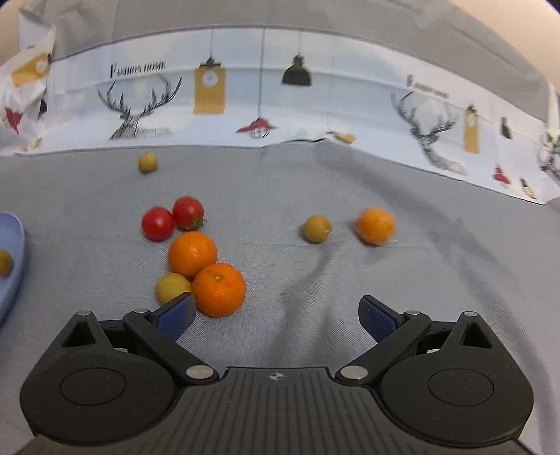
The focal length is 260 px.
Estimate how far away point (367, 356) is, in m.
0.06
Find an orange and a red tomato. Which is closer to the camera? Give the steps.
Orange: at (218, 286), depth ~ 16.3 cm
Red tomato: at (158, 225), depth ~ 20.9 cm
Compare the depths: 16.3 < 20.9
Closer: orange
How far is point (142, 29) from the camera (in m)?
0.34
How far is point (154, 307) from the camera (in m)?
0.17
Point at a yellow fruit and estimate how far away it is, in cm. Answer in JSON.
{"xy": [172, 285], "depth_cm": 16.4}
